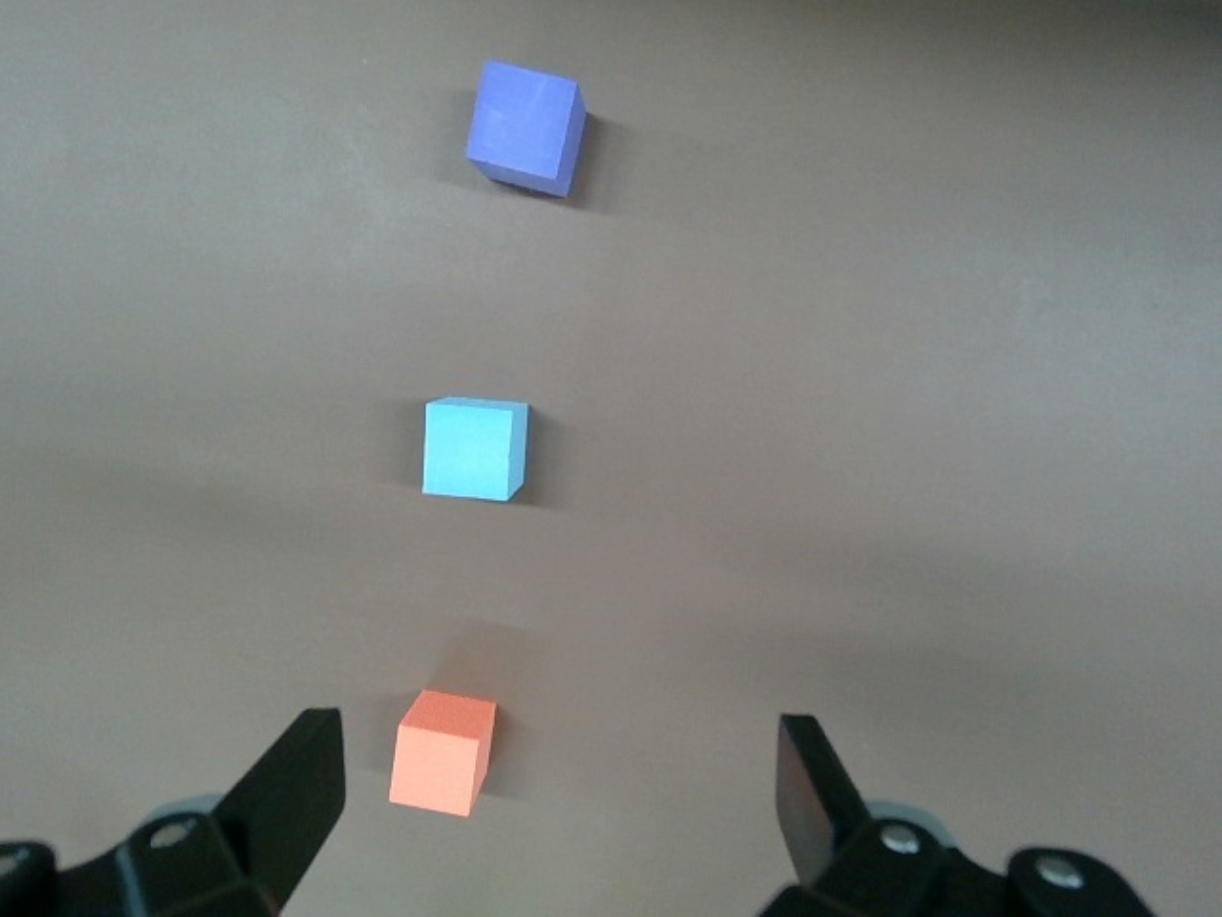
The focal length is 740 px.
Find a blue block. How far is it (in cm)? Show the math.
Location: (476, 447)
Edges: (424, 446), (525, 452)
Apparent size = sqrt((525 - 424)^2 + (452 - 446)^2) = 101 px
Real size ≈ 6.9 cm
Distance = focal length * real size / apparent size = 740 * 6.9 / 101 = 50.6 cm
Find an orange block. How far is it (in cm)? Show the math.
Location: (445, 753)
Edges: (432, 811), (451, 695)
Apparent size = sqrt((451 - 432)^2 + (811 - 695)^2) = 118 px
Real size ≈ 8.4 cm
Distance = focal length * real size / apparent size = 740 * 8.4 / 118 = 52.7 cm
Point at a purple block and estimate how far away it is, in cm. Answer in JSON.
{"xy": [522, 125], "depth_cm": 45.6}
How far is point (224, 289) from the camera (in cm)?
54.0
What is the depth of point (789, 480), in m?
0.543
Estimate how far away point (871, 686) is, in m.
0.566
